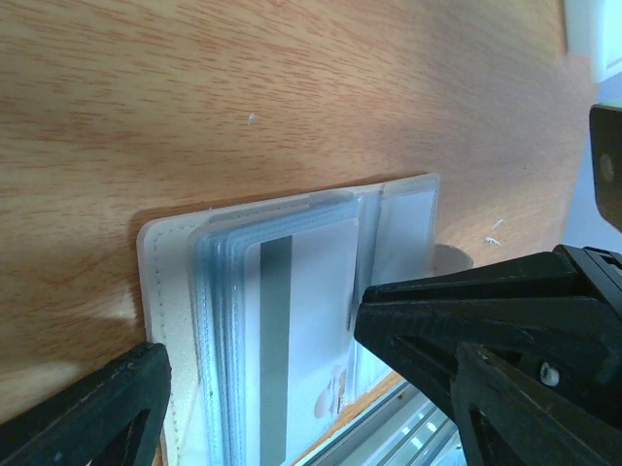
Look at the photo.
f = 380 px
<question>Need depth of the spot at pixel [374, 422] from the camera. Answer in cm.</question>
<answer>roughly 24.2 cm</answer>
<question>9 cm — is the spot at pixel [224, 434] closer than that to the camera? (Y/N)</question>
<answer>N</answer>
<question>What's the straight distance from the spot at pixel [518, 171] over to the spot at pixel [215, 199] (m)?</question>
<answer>roughly 0.301 m</answer>
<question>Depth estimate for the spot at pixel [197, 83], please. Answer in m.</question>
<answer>roughly 0.094 m</answer>
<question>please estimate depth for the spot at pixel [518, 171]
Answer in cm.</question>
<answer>roughly 32.1 cm</answer>
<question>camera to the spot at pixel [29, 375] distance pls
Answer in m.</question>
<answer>roughly 0.080 m</answer>
